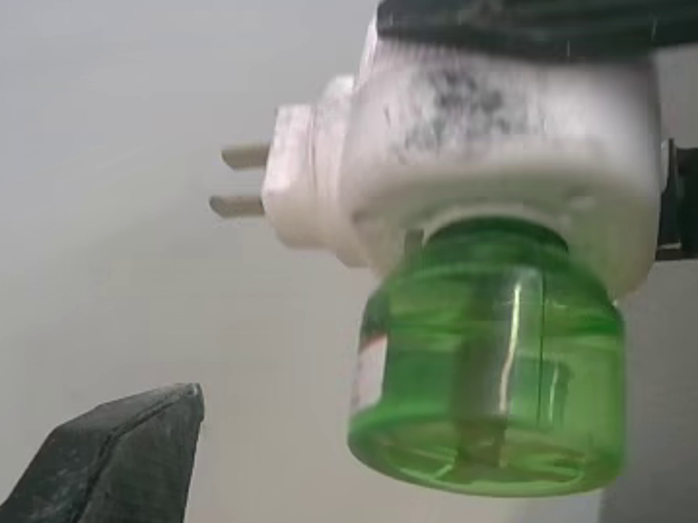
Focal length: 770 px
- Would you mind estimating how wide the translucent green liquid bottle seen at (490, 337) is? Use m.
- about 0.036 m
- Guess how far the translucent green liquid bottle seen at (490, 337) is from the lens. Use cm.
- about 10.0 cm
